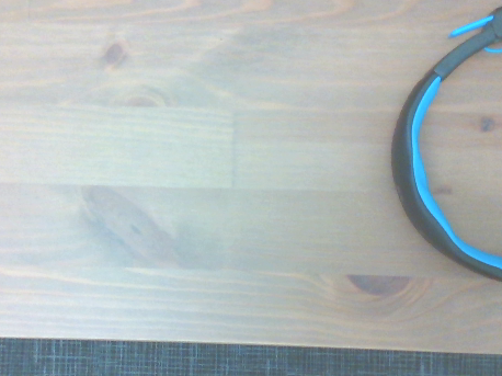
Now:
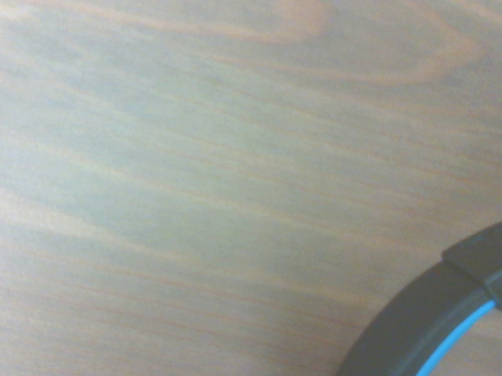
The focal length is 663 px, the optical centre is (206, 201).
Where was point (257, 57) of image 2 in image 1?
[330, 22]
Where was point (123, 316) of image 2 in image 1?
[300, 137]
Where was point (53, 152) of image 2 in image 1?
[259, 79]
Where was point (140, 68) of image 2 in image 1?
[285, 38]
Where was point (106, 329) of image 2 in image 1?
[295, 143]
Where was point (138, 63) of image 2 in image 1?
[283, 37]
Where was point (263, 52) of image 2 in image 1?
[332, 19]
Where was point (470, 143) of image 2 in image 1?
[429, 33]
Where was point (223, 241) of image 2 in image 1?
[334, 98]
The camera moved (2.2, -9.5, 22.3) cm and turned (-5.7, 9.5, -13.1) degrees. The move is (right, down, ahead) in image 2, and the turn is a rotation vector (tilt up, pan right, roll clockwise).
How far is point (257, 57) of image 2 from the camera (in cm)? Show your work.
Same point in image 1: (330, 22)
Lens distortion: small
With the camera's turn undone = (330, 22) rotated by (5.7, -9.5, 13.1) degrees = (267, -25)
Shift in y = -25 − 57 = -82 px
Pixels from centre = -25 − 201 = -226 px
Depth = (focal length × move down − pixels from centre × move ahead) / shift = (663 × (-9.5) − (-226) × 22.3) / (-82) = (-6298.5 − (-5039.8)) / (-82) = -1258.7 / (-82) = 15.4 cm
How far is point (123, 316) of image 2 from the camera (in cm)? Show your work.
Same point in image 1: (300, 137)
Lens distortion: small
With the camera's turn undone = (300, 137) rotated by (5.7, -9.5, 13.1) degrees = (210, 82)
Shift in y = 82 − 316 = -234 px
Pixels from centre = 82 − 201 = -119 px
Depth = (focal length × move down − pixels from centre × move ahead) / shift = (663 × (-9.5) − (-119) × 22.3) / (-234) = (-6298.5 − (-2653.7)) / (-234) = -3644.8 / (-234) = 15.6 cm
